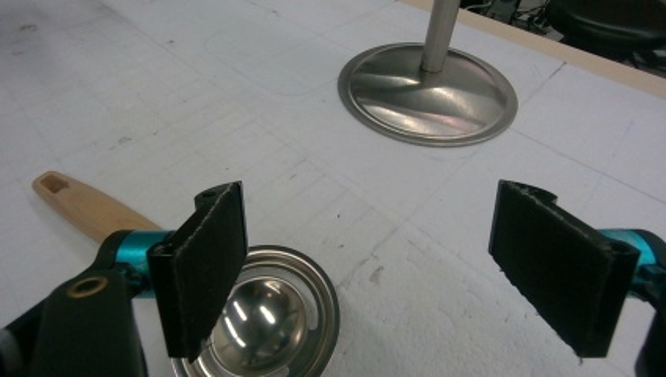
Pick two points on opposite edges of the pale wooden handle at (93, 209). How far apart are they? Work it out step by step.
Real span ≈ 2.2 cm
Edges: (81, 230), (103, 194)
Apparent span = sqrt((103 - 81)^2 + (230 - 194)^2) = 42 px
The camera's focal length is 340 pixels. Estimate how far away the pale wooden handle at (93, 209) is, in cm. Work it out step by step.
Distance = focal length * real span / apparent span = 340 * 2.2 / 42 = 17.8 cm
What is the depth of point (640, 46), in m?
0.82
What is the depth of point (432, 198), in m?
0.21
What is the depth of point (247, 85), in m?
0.29
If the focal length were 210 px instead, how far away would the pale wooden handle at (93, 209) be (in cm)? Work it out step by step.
Distance = focal length * real span / apparent span = 210 * 2.2 / 42 = 11.0 cm
